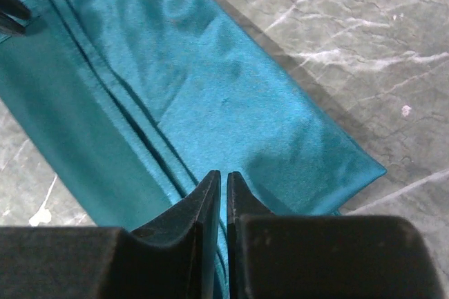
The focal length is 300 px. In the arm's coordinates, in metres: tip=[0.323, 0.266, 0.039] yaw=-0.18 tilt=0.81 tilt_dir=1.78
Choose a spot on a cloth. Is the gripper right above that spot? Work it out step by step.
Cloth: pixel (150, 99)
Going straight down, the gripper lands at: (240, 168)
Gap right in the image ≈ -0.060 m
Gap up in the image ≈ 0.039 m
Image right, in the arm's axes = (cos(yaw), sin(yaw)) = (cos(-0.18), sin(-0.18)) = (0.984, -0.179)
Image up, in the arm's axes = (-sin(yaw), cos(yaw)) = (0.179, 0.984)
Move = gap right * image right + gap up * image up = -0.060 * (0.984, -0.179) + 0.039 * (0.179, 0.984) = (-0.052, 0.049) m
Target = tip + move = (0.323, 0.266) + (-0.052, 0.049) = (0.271, 0.315) m
Distance to move = sqrt((-0.052)^2 + 0.049^2) = 0.071 m
Lined up (within 0.02 m)? 0.071 >= 0.02, so no
